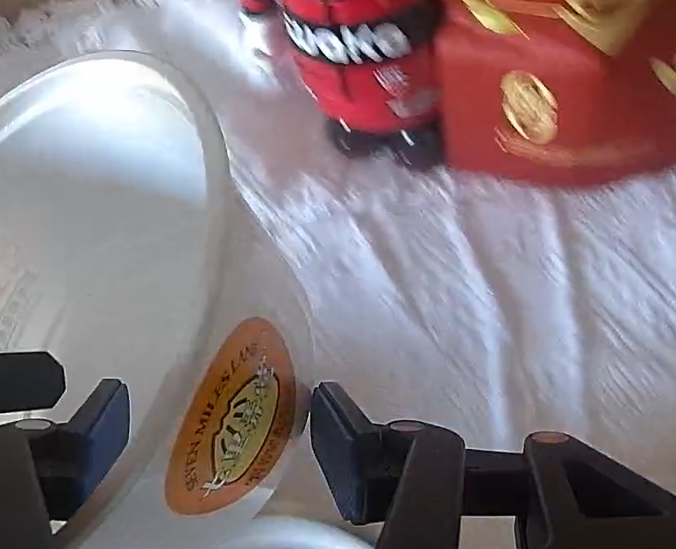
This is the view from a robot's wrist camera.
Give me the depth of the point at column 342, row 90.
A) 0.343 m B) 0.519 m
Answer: A)
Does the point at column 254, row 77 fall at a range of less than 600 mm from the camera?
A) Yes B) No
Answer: A)
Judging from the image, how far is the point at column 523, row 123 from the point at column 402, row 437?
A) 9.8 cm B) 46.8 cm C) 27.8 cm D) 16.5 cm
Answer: C)
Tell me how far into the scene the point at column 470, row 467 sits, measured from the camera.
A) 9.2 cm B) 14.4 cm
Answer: A)
